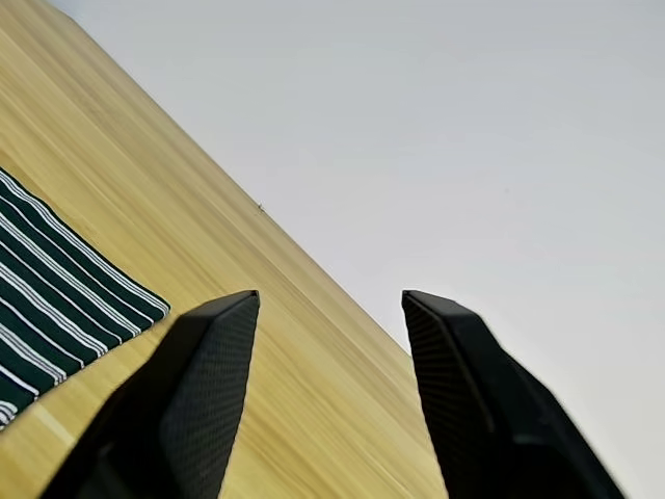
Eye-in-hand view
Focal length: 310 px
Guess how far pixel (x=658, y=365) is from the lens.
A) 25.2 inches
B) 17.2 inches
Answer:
A)
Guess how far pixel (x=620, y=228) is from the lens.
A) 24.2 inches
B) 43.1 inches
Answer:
A)
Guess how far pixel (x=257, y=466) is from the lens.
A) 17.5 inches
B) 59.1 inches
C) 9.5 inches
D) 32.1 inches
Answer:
C)
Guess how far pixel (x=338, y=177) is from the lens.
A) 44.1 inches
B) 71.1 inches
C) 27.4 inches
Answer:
C)
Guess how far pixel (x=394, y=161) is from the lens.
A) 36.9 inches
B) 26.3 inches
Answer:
B)
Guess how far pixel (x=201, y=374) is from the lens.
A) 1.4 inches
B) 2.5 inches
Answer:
B)
